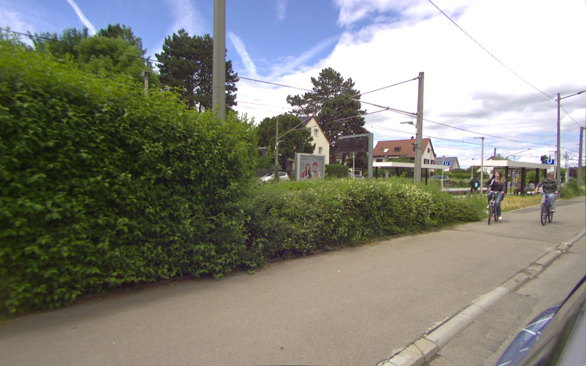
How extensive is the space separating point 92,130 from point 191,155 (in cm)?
119

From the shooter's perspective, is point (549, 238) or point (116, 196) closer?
point (116, 196)

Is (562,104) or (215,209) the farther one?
(562,104)

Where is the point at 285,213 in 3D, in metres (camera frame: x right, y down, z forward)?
(-0.06, 0.62, 5.86)

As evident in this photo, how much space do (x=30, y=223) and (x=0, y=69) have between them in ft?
4.87

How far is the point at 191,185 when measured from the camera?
165 inches

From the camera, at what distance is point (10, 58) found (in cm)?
295

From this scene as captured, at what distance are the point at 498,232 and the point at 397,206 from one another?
3139 millimetres

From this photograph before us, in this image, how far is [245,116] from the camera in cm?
719

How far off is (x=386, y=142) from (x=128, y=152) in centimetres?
7536

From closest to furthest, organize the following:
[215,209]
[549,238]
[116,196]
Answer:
1. [116,196]
2. [215,209]
3. [549,238]

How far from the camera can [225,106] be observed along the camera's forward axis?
6.33 metres

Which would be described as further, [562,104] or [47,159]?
[562,104]

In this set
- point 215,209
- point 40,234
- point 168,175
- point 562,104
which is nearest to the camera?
point 40,234

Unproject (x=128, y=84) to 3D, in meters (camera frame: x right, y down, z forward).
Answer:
(-1.95, -1.11, 3.68)

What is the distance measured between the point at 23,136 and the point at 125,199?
1097mm

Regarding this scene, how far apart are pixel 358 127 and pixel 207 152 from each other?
53.3 metres

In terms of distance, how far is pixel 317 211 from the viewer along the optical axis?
6.00 metres

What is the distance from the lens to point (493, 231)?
28.8ft

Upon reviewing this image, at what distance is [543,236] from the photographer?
26.0ft

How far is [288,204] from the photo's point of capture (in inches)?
234

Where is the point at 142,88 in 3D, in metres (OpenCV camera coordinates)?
(-1.94, -1.15, 4.01)

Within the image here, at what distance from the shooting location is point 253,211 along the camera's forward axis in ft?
19.1
